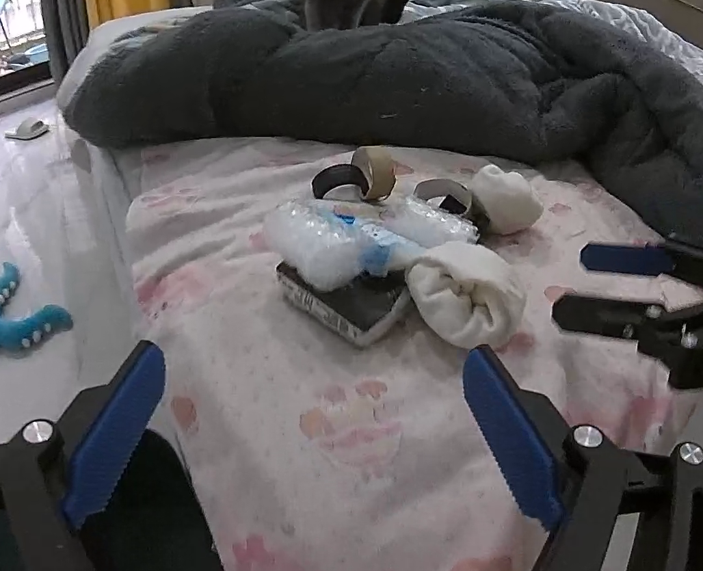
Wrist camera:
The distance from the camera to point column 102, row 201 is 18.6 inches.
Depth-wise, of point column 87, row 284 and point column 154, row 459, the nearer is point column 154, row 459.
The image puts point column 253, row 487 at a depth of 8.0 inches.
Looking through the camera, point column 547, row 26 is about 17.5 inches away.
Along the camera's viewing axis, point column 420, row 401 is 8.6 inches out.
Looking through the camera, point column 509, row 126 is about 16.4 inches away.
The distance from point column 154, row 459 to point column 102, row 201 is 13.1 inches.
